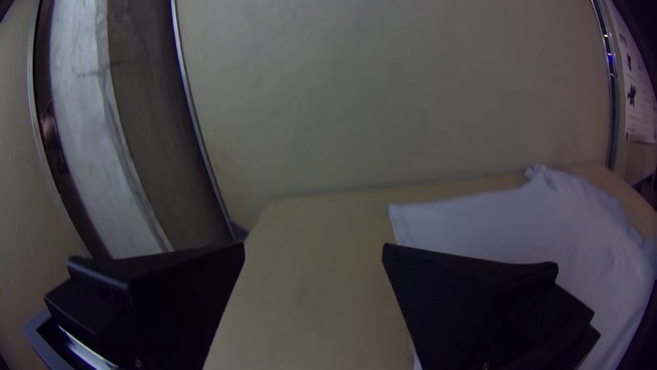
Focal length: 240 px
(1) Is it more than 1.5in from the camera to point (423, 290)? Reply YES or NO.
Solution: YES.
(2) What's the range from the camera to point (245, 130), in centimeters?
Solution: 56.1cm.
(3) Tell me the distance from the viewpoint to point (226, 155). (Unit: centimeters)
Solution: 59.9cm.
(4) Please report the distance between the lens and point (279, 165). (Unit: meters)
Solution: 0.590m.
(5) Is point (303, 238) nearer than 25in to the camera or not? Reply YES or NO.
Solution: YES.
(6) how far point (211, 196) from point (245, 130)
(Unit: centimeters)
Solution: 25.4cm.
